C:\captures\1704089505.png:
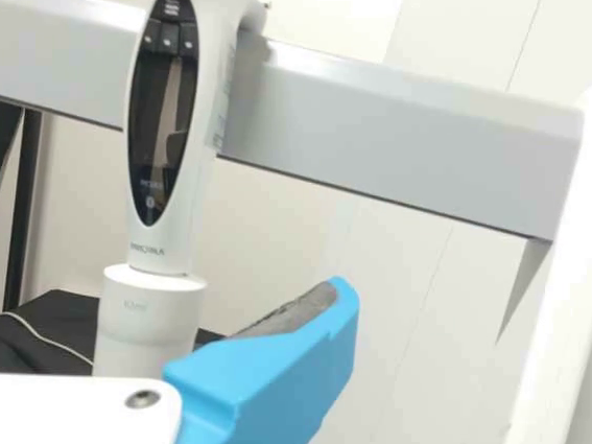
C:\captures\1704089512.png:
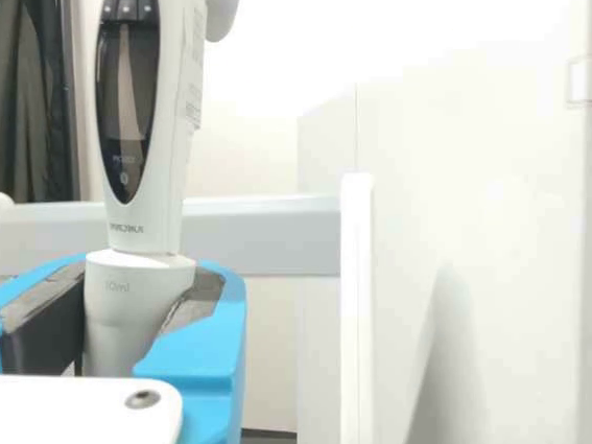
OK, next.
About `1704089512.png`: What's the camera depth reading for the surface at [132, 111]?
Maybe 10.4 centimeters.

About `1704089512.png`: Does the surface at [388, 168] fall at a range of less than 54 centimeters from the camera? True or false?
True.

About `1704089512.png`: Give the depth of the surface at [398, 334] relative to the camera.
It's about 35.2 centimeters away.

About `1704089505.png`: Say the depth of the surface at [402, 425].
That's 33.9 centimeters.

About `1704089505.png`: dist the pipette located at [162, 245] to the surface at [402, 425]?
Best guess: 26.1 centimeters.

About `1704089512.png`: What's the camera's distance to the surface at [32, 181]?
Depth: 112.6 centimeters.

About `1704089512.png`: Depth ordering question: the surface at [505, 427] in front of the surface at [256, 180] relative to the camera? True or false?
True.

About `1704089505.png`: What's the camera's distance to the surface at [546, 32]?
Somewhere near 28.5 centimeters.

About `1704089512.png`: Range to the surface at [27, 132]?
Around 112.7 centimeters.

